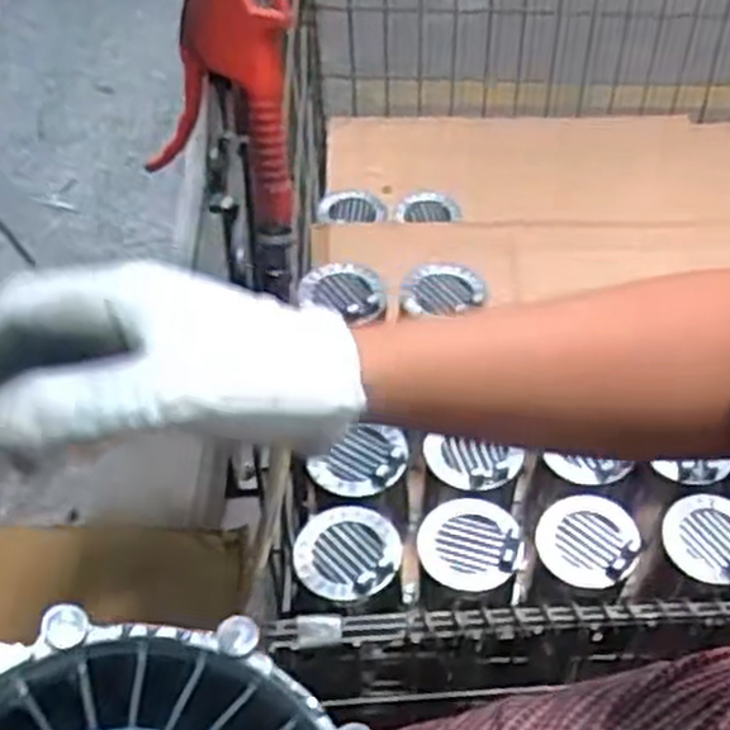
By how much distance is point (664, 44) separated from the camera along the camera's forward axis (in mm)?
1443

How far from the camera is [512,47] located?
1.48 m

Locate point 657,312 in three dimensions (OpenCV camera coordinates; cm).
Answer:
(12.5, -2.1, 40.3)

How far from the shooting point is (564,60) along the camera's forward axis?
1495mm

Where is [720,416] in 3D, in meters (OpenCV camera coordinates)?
(0.152, 0.022, 0.393)

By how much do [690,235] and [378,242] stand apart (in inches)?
15.47

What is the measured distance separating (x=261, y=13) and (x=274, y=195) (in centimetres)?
8.8

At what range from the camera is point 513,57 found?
1.50 metres

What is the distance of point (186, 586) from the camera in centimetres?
43.1

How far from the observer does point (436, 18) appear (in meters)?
1.47

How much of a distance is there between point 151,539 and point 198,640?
0.26 meters

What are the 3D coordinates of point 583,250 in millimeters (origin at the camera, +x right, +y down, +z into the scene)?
(272, -134, 1185)

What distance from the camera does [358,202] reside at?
1250 millimetres

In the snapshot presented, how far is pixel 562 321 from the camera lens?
0.40 m

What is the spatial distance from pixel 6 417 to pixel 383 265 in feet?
2.94

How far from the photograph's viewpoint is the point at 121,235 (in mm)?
708

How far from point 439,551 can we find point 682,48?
1.00m
